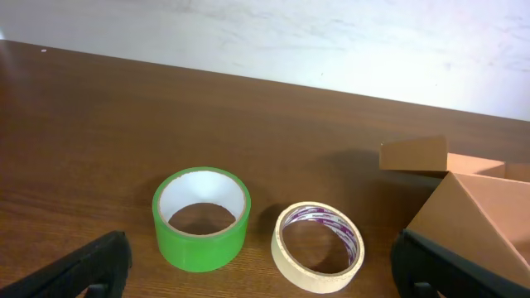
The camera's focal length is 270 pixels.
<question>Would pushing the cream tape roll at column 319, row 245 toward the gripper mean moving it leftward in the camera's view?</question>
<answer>yes</answer>
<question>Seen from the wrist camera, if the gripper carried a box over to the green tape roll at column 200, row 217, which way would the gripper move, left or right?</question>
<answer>left</answer>
